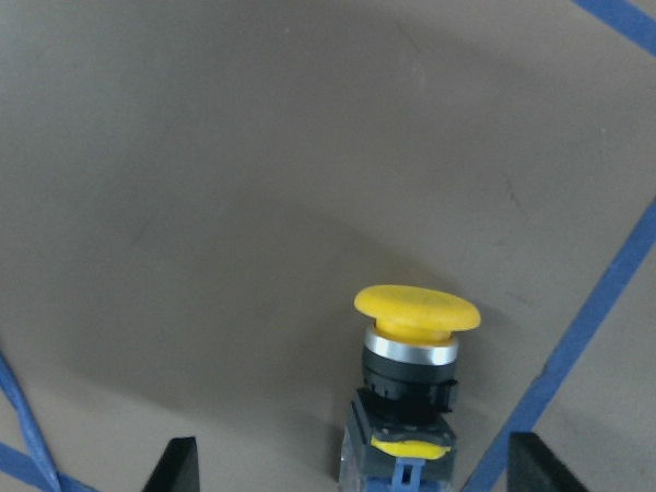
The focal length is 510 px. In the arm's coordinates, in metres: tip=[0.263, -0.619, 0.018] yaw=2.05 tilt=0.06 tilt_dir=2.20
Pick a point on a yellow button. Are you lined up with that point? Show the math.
Yellow button: at (411, 316)
Where the gripper would land: (348, 446)
Gap right in the picture ~ 0.018 m
Gap up in the picture ~ 0.043 m
Picture right, in the arm's axes = (cos(yaw), sin(yaw)) = (cos(2.05), sin(2.05)) = (-0.461, 0.887)
Picture up, in the arm's axes = (-sin(yaw), cos(yaw)) = (-0.887, -0.461)
Move = gap right * picture right + gap up * picture up = 0.018 * (-0.461, 0.887) + 0.043 * (-0.887, -0.461) = (-0.046, -0.004) m
New position = tip + move = (0.263, -0.619) + (-0.046, -0.004) = (0.217, -0.623) m
Distance to move = sqrt((-0.046)**2 + (-0.004)**2) = 0.046 m
Lined up (within 0.02 m)? 0.046 >= 0.02, so no
